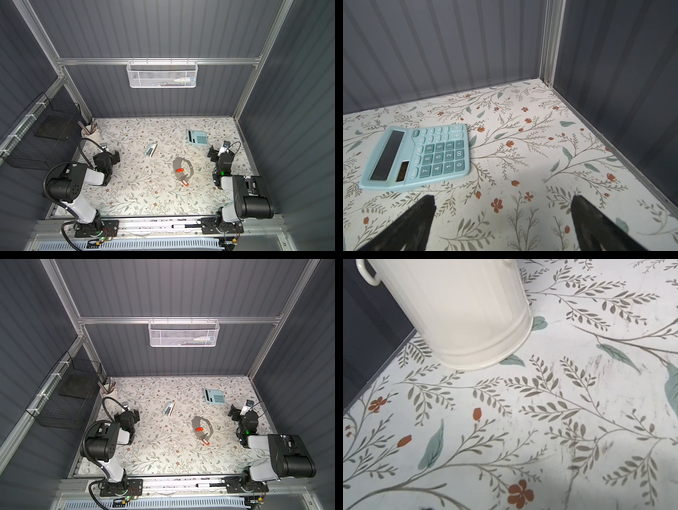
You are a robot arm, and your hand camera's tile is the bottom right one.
1. Taking depth into account, what's the distance between the surface at (x=672, y=383) and the cream bucket at (x=440, y=284)? Round it.
My estimate is 16 cm.
2. camera to the cream bucket at (x=440, y=284) distance pls
Round it.
Looks like 18 cm.
3. Which would the camera see as farther away: the surface at (x=550, y=307) or the surface at (x=448, y=261)?
The surface at (x=550, y=307) lies farther out.
